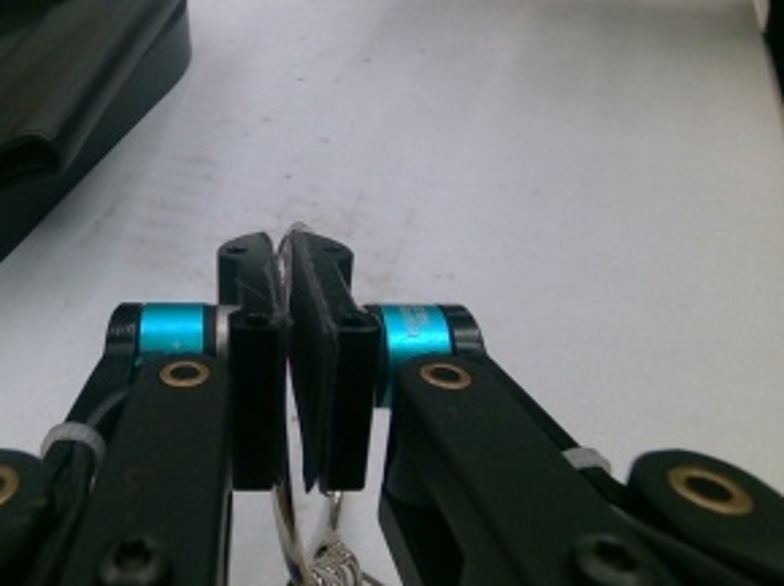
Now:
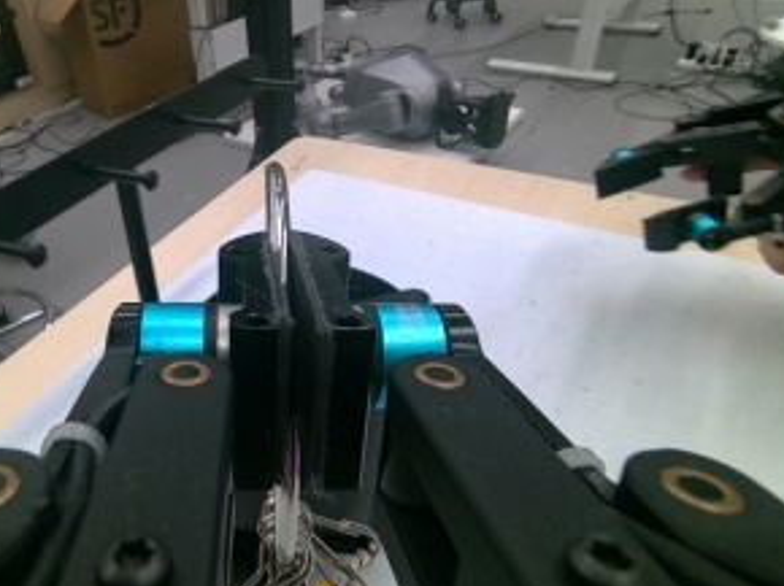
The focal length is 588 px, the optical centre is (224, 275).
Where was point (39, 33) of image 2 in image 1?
out of view
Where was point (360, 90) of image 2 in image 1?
out of view
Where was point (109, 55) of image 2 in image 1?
out of view
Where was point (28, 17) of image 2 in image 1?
out of view
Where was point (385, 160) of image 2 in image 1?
out of view
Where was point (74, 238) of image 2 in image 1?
out of view
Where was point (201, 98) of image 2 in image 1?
out of view
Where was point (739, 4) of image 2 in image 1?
out of view
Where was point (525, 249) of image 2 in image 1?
out of view
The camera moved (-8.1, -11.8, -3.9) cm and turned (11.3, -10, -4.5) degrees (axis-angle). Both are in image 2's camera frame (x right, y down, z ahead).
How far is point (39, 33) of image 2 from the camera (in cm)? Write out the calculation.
Match in image 1: out of view, so can't triangulate
Depth ≈ 251.0 cm
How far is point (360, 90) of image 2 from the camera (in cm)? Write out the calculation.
Match in image 1: out of view, so can't triangulate
Depth ≈ 198.7 cm
